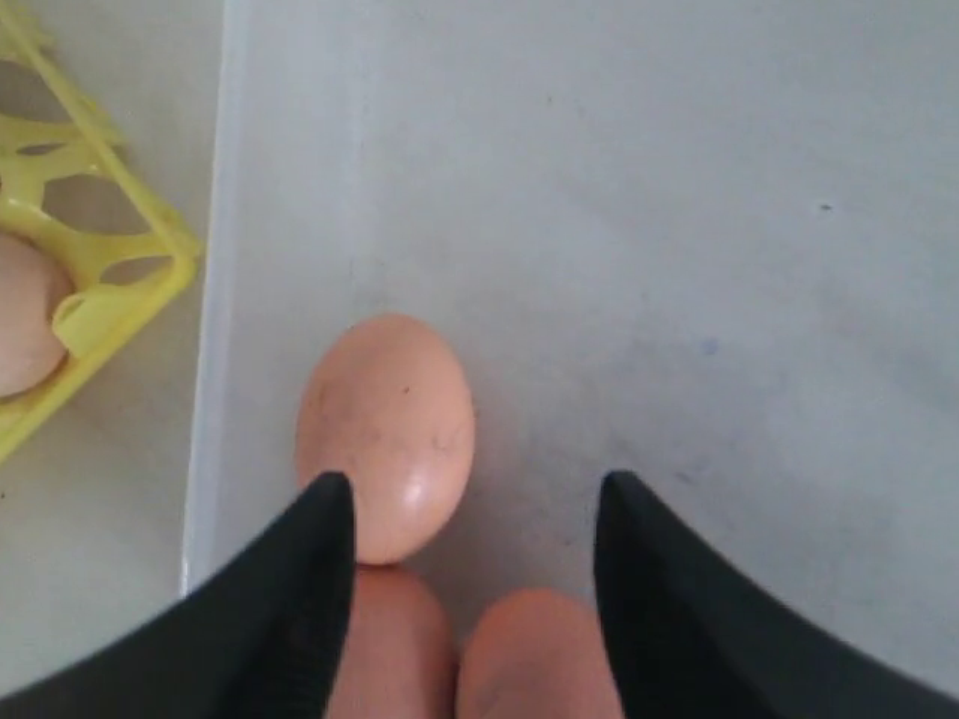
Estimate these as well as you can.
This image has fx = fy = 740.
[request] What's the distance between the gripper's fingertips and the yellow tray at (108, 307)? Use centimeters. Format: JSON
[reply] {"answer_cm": 12.9}
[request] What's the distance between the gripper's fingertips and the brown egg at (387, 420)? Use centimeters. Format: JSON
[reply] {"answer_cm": 4.4}
